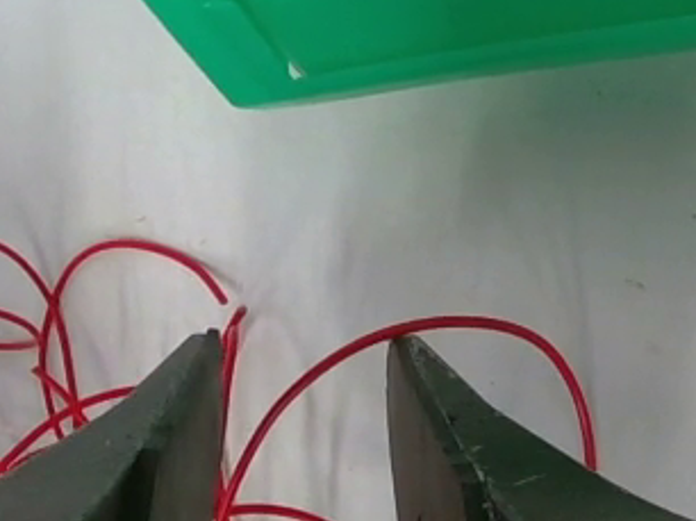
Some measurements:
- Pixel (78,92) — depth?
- Roughly 0.224 m
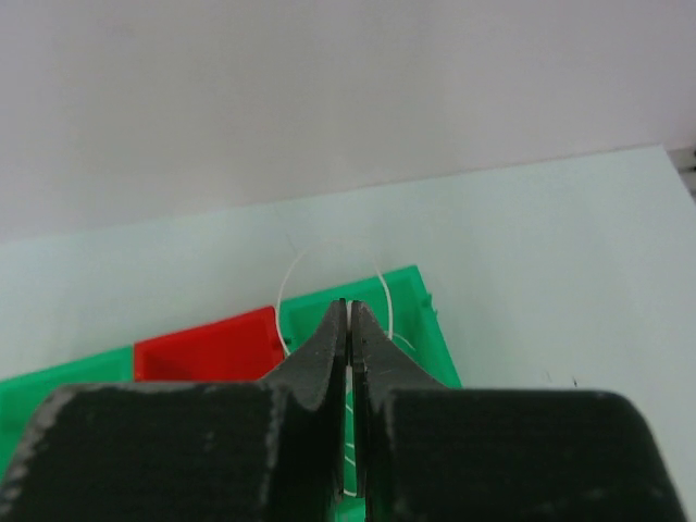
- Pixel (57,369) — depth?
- Roughly 0.344 m
